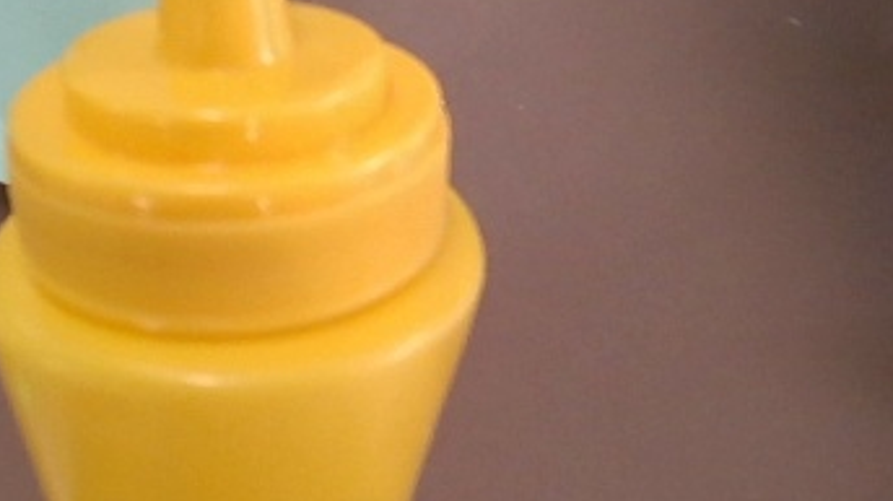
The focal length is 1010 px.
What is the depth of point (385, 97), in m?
0.083
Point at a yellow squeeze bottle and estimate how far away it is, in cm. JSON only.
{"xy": [229, 279], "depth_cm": 7.6}
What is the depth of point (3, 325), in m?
0.082
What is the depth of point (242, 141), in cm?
7.7
